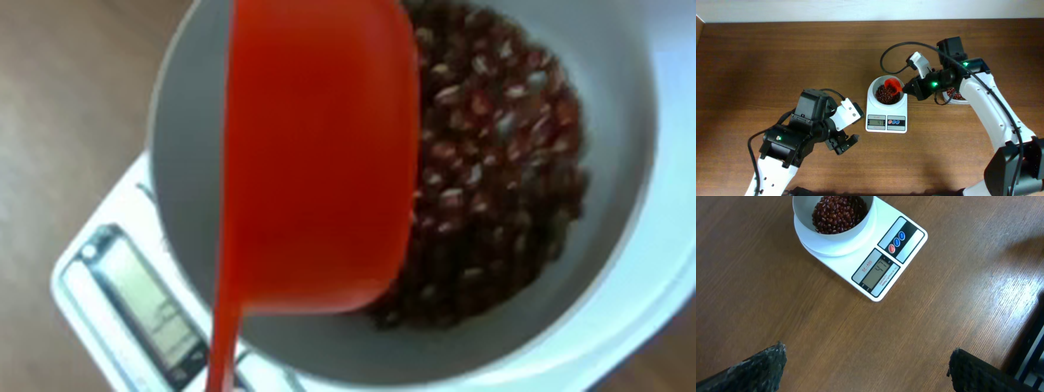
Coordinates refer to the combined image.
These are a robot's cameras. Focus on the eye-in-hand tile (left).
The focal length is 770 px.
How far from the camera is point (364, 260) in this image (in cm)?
11.4

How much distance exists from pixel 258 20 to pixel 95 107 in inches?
8.54

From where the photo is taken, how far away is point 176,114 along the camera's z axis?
203 millimetres

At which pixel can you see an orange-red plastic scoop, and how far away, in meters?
(315, 138), 0.110 meters

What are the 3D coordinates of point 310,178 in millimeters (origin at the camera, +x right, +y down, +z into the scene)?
(-6, -3, 110)

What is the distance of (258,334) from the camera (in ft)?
0.62

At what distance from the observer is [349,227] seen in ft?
0.37

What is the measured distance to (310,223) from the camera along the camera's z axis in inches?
4.33

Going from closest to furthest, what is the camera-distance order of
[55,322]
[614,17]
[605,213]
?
[614,17] < [605,213] < [55,322]

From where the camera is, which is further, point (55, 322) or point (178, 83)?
point (55, 322)

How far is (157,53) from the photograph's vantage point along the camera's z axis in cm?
30.4

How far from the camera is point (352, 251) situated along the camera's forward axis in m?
0.11

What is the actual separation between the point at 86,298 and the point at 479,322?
0.15 meters

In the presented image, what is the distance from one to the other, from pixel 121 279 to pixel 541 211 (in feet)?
0.50

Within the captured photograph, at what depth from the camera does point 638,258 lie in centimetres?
20.4

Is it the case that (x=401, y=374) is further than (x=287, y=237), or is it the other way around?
(x=401, y=374)

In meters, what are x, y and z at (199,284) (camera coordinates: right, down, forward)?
(-0.038, 0.022, 0.191)

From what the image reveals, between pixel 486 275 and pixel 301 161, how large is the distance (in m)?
0.11
